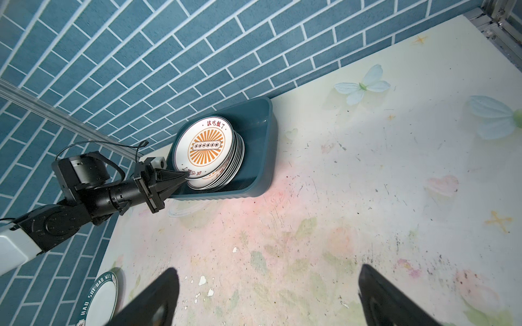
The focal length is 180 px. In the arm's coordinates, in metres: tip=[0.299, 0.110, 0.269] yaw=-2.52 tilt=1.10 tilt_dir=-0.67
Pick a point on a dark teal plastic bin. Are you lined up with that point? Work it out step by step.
Dark teal plastic bin: at (265, 157)
Where the gripper would land if it went straight down: (342, 286)
Offset right in the picture ≈ -0.092 m
Offset up in the picture ≈ 0.213 m
Picture right, in the arm's axes = (cos(yaw), sin(yaw)) = (cos(-2.52), sin(-2.52)) = (-0.813, -0.582)
Picture up, in the arm's axes = (-sin(yaw), cos(yaw)) = (0.582, -0.813)
Move = offset right × picture right + offset up × picture up = -0.092 × (-0.813, -0.582) + 0.213 × (0.582, -0.813) = (0.199, -0.120) m
Target = tip + move = (0.299, 0.110) + (0.199, -0.120) = (0.498, -0.010) m
Distance to move = √(0.199² + (-0.120)²) = 0.232 m
Lined up (within 0.02 m)? 0.232 ≥ 0.02, so no
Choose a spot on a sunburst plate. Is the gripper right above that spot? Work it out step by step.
Sunburst plate: at (204, 148)
Where the gripper would land if it went straight down: (342, 286)
Offset right in the picture ≈ -0.276 m
Offset up in the picture ≈ 0.306 m
Picture right, in the arm's axes = (cos(yaw), sin(yaw)) = (cos(-2.52), sin(-2.52)) = (-0.813, -0.582)
Picture up, in the arm's axes = (-sin(yaw), cos(yaw)) = (0.582, -0.813)
Move = offset right × picture right + offset up × picture up = -0.276 × (-0.813, -0.582) + 0.306 × (0.582, -0.813) = (0.402, -0.088) m
Target = tip + move = (0.299, 0.110) + (0.402, -0.088) = (0.701, 0.022) m
Distance to move = √(0.402² + (-0.088)²) = 0.412 m
Lined up (within 0.02 m)? 0.412 ≥ 0.02, so no
